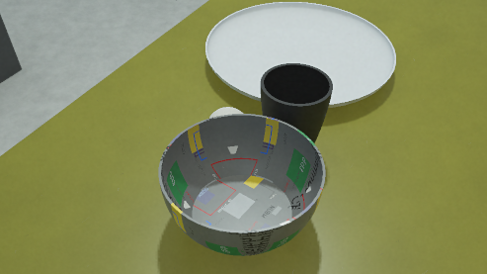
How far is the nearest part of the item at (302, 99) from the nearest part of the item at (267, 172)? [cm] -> 0.7
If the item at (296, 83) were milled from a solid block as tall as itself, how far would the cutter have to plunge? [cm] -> 6.7
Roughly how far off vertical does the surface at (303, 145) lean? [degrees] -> 4
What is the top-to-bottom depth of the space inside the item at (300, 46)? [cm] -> 1.7
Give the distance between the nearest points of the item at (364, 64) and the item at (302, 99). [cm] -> 1.3
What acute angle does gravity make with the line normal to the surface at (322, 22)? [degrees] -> 17
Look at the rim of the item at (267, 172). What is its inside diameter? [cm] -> 11.9
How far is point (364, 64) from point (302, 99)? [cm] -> 14.4
